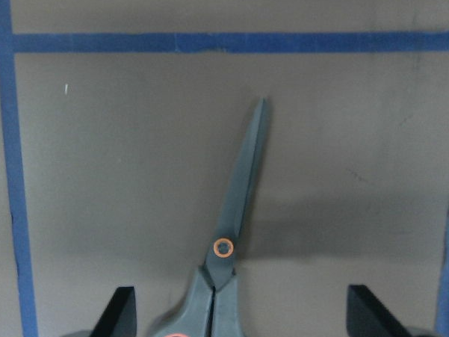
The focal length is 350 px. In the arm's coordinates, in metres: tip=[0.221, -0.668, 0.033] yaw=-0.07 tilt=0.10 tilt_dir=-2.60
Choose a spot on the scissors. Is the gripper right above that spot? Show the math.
Scissors: at (205, 322)
Going straight down, the gripper lands at: (238, 261)
Gap right in the picture ≈ -0.018 m
Gap up in the picture ≈ -0.032 m
Picture right, in the arm's axes = (cos(yaw), sin(yaw)) = (cos(-0.07), sin(-0.07)) = (0.998, -0.070)
Picture up, in the arm's axes = (-sin(yaw), cos(yaw)) = (0.070, 0.998)
Move = gap right × picture right + gap up × picture up = -0.018 × (0.998, -0.070) + (-0.032) × (0.070, 0.998) = (-0.020, -0.031) m
Goal = tip + move = (0.221, -0.668) + (-0.020, -0.031) = (0.201, -0.699) m
Distance to move = √((-0.020)² + (-0.031)²) = 0.037 m
Lined up (within 0.02 m)? 0.037 ≥ 0.02, so no
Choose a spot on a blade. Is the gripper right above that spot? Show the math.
Blade: at (219, 267)
Going straight down, the gripper lands at: (238, 261)
Gap right in the picture ≈ -0.011 m
Gap up in the picture ≈ -0.002 m
Picture right, in the arm's axes = (cos(yaw), sin(yaw)) = (cos(-0.07), sin(-0.07)) = (0.998, -0.070)
Picture up, in the arm's axes = (-sin(yaw), cos(yaw)) = (0.070, 0.998)
Move = gap right × picture right + gap up × picture up = -0.011 × (0.998, -0.070) + (-0.002) × (0.070, 0.998) = (-0.011, -0.001) m
Goal = tip + move = (0.221, -0.668) + (-0.011, -0.001) = (0.210, -0.669) m
Distance to move = √((-0.011)² + (-0.001)²) = 0.011 m
Lined up (within 0.02 m)? 0.011 < 0.02, so yes
